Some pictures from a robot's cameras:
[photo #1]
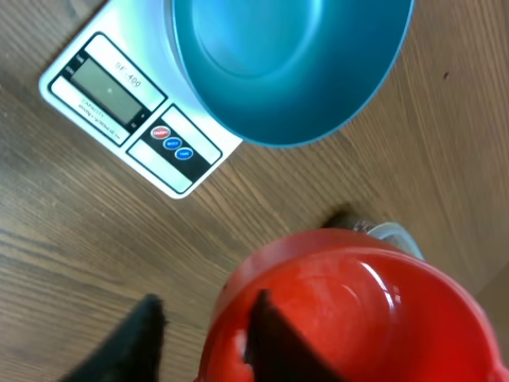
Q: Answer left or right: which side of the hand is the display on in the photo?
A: left
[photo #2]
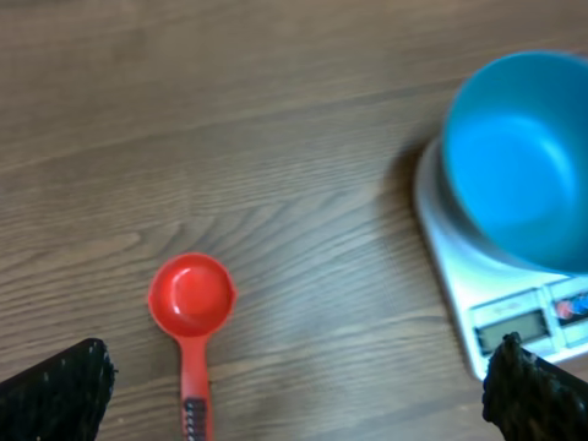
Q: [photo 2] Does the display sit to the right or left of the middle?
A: right
